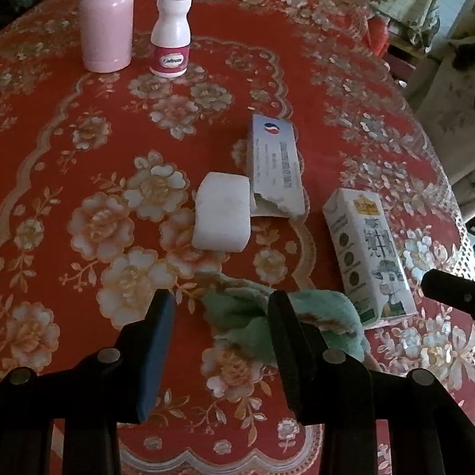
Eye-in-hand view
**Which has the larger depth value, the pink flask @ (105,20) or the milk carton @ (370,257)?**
pink flask

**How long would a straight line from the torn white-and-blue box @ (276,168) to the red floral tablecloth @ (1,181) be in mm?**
264

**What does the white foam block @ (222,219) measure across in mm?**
41

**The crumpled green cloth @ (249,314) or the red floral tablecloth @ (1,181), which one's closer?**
crumpled green cloth

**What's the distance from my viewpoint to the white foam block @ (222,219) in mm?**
221

